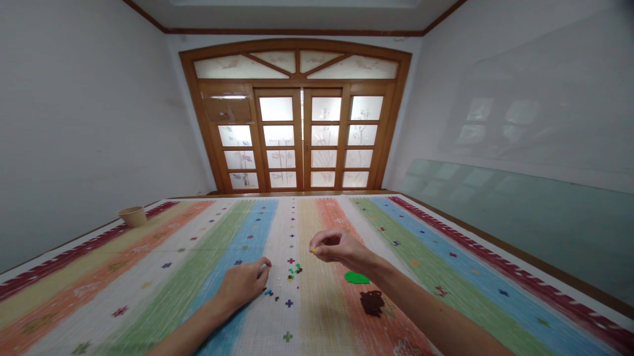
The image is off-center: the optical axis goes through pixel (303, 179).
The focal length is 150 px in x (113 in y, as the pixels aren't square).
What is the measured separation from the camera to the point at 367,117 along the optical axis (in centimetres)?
204.9

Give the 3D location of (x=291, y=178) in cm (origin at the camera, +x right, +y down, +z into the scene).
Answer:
(-19.5, -1.3, 258.7)

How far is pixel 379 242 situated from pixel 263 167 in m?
2.092

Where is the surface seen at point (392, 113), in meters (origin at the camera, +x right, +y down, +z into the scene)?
(1.161, -1.144, 2.014)

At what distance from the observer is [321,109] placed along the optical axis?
2.053 metres

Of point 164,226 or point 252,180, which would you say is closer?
point 164,226

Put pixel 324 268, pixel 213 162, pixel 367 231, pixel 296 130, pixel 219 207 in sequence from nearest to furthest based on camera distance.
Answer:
pixel 324 268 < pixel 367 231 < pixel 219 207 < pixel 296 130 < pixel 213 162

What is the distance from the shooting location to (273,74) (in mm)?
1720

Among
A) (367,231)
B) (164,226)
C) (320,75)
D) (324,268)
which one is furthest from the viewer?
(320,75)

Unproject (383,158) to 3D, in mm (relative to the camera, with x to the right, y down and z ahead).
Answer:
(1249, -429, 2403)

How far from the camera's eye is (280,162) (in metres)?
2.363

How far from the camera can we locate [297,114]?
2056mm

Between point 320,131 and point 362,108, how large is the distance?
64.4 centimetres

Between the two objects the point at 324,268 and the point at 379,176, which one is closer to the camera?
the point at 324,268

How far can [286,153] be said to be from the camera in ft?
7.590

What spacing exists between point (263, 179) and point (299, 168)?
0.625 m

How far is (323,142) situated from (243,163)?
1.282m

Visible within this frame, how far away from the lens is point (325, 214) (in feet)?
2.323

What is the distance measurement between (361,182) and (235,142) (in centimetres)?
218.2

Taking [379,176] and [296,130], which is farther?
[379,176]

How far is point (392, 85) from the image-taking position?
6.003ft

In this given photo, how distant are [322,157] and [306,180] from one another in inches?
22.16

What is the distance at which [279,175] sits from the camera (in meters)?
2.509
